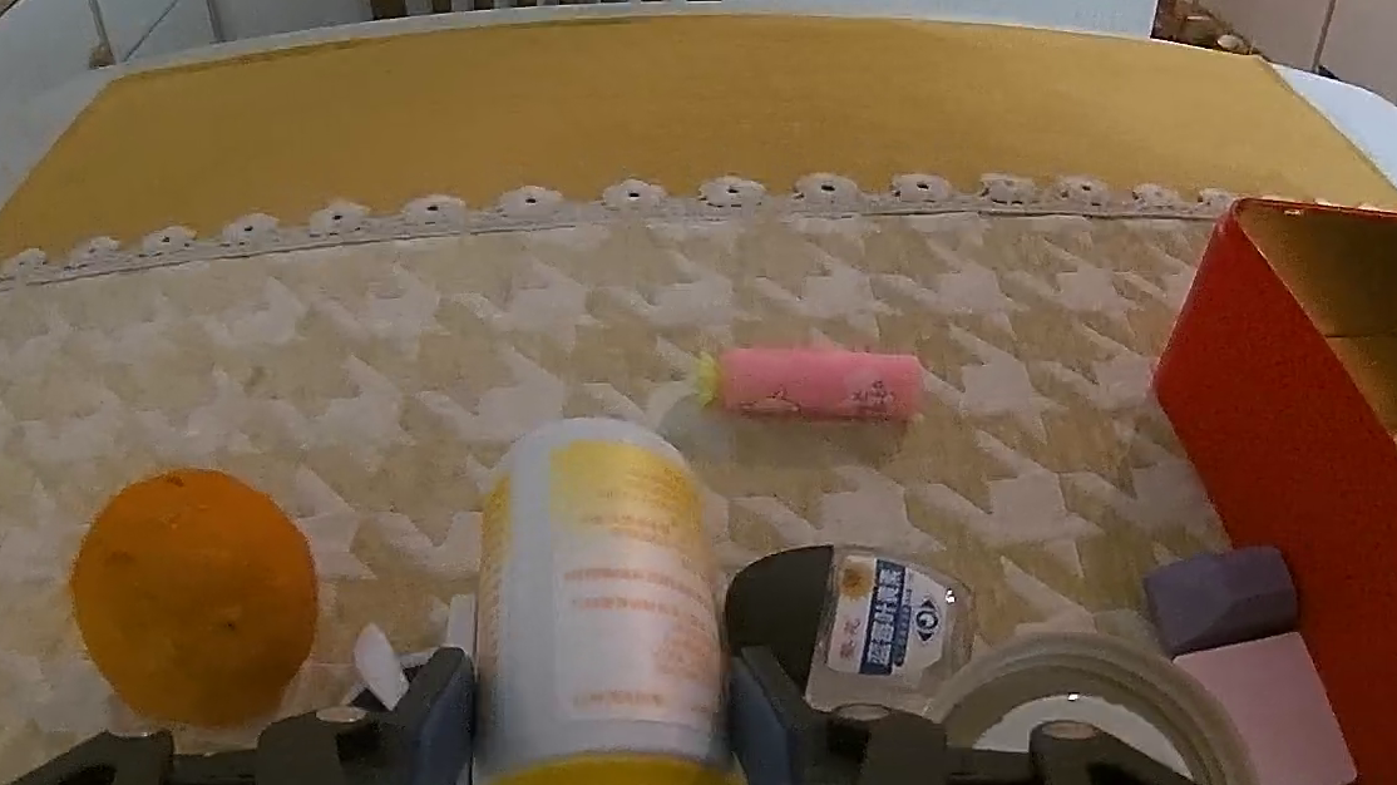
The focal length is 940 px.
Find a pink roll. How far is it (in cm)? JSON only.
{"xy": [746, 381], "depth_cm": 24.4}
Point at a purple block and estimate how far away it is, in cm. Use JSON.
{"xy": [1207, 602], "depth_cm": 18.9}
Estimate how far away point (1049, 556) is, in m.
0.215
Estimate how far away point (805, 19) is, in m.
0.435
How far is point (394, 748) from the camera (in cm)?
10.5
